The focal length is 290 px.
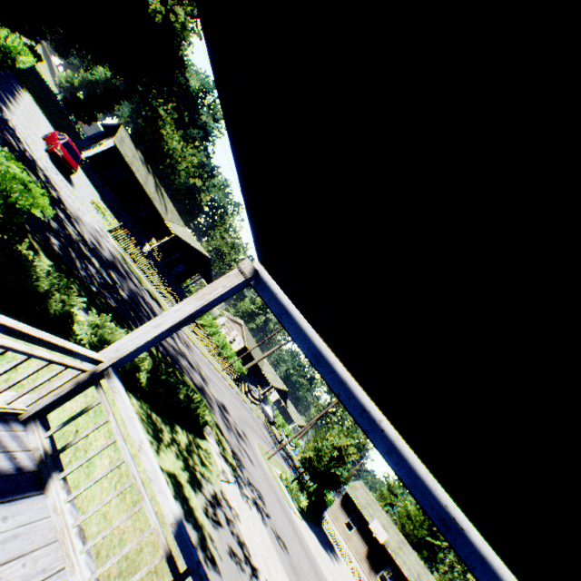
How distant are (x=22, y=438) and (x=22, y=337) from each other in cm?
154

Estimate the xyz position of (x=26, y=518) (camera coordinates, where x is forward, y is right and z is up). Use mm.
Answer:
(2818, -2559, -2215)

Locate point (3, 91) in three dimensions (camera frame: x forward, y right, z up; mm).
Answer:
(19078, -18869, 13086)

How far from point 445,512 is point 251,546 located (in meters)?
10.2

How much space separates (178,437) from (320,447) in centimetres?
1836

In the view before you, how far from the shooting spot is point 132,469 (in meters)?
3.25

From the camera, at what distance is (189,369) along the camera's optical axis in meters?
18.8

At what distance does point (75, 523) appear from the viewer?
306 centimetres

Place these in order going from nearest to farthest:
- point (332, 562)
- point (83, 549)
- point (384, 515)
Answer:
point (83, 549) < point (332, 562) < point (384, 515)

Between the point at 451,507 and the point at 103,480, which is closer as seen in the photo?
the point at 451,507

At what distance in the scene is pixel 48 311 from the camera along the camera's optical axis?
22.4 ft

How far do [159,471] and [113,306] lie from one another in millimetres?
10812

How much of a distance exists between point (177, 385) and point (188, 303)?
8.72m

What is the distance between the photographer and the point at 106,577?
438 centimetres

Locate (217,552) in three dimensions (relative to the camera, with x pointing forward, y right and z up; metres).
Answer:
(7.83, -1.97, -7.06)

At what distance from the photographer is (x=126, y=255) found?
2308 centimetres

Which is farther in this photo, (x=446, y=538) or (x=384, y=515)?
(x=384, y=515)

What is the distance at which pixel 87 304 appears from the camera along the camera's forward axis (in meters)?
9.82

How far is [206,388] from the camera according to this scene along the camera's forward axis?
66.2ft

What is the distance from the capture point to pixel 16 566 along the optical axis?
250cm

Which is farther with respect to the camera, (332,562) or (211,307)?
(332,562)

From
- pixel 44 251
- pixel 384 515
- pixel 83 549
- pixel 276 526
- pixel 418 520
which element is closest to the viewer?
pixel 83 549

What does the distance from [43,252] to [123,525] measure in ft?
26.7
